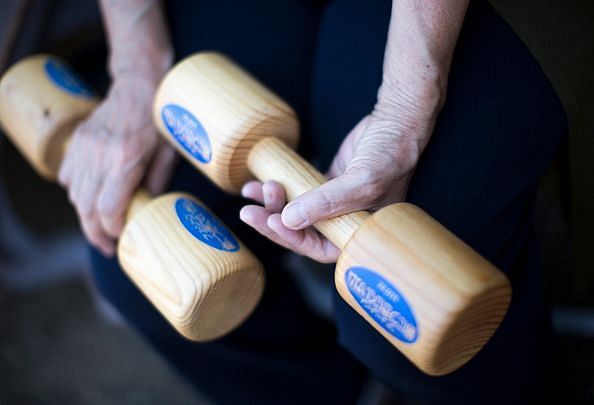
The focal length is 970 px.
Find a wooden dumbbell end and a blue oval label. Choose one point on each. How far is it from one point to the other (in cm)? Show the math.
Wooden dumbbell end: at (421, 287), depth ≈ 61.9 cm
Blue oval label: at (382, 303), depth ≈ 63.5 cm
Difference in the image plane ≈ 2.6 cm
Depth difference = 63.5 − 61.9 = 1.6 cm
Total distance = √(difference in the image plane² + depth difference²) = √(2.6² + 1.6²) = 3.1 cm
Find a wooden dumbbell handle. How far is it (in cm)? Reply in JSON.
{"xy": [299, 184], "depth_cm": 71.6}
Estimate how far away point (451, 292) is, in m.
0.609
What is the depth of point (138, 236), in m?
0.748
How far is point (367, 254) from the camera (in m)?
0.637
